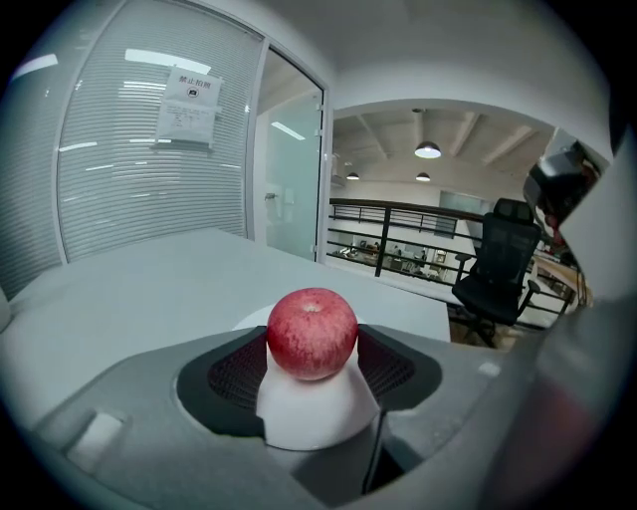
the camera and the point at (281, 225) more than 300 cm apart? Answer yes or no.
No.
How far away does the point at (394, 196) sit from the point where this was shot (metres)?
5.486 m.
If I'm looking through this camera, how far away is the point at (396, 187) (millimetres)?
5344 mm.
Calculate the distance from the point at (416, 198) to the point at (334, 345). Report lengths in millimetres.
6742 mm.
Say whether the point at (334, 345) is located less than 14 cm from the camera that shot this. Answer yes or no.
Yes.
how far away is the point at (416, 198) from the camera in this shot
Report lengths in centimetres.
511.6 cm.
